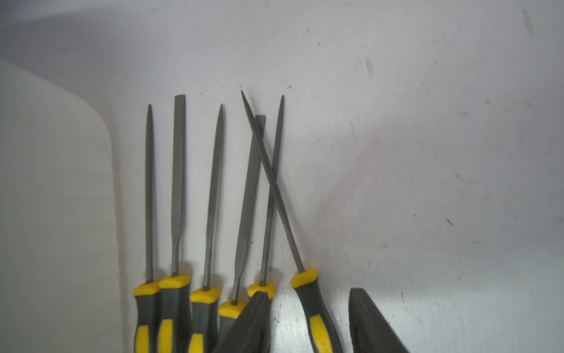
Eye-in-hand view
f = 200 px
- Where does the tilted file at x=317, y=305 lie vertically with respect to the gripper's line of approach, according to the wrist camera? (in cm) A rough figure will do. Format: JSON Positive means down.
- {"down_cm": 3}
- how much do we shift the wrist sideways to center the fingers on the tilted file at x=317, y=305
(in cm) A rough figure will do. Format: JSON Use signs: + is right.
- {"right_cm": 1}
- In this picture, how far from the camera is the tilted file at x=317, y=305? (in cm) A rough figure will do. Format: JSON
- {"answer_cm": 12}
